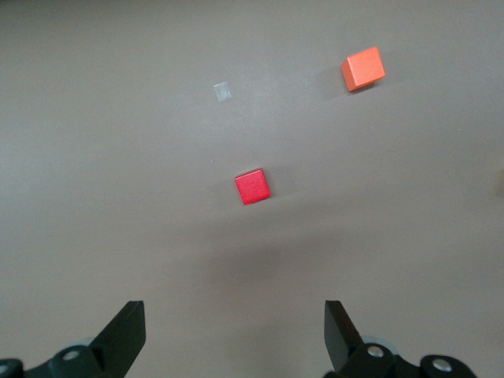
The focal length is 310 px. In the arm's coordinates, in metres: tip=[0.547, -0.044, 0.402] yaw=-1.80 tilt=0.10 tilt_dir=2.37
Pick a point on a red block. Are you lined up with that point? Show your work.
Red block: at (250, 183)
Spot straight below the gripper: (259, 191)
Offset right in the image ~ -0.015 m
Offset up in the image ~ 0.015 m
Image right, in the arm's axes = (cos(yaw), sin(yaw)) = (cos(-1.80), sin(-1.80)) = (-0.227, -0.974)
Image up, in the arm's axes = (-sin(yaw), cos(yaw)) = (0.974, -0.227)
Move = offset right * image right + offset up * image up = -0.015 * (-0.227, -0.974) + 0.015 * (0.974, -0.227) = (0.018, 0.011) m
New position = tip + move = (0.547, -0.044) + (0.018, 0.011) = (0.565, -0.033) m
Distance to move = sqrt(0.018**2 + 0.011**2) = 0.021 m
Lined up (within 0.02 m)? 0.021 >= 0.02, so no
